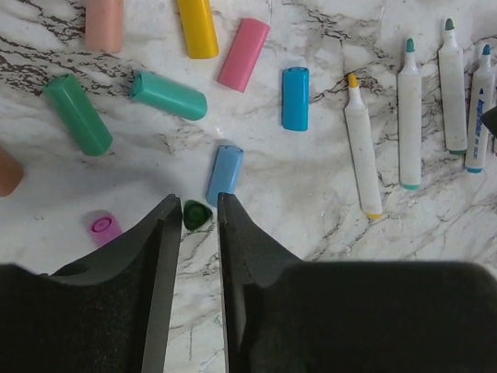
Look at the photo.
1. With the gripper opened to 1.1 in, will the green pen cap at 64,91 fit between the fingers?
Yes.
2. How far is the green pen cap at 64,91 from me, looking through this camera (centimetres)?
That's 13 cm.
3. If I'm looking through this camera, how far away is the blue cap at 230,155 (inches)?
The blue cap at 230,155 sits about 7 in away.
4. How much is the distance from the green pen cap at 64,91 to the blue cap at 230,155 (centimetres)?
Close to 8 cm.
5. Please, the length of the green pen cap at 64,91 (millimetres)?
Roughly 32 mm at its longest.
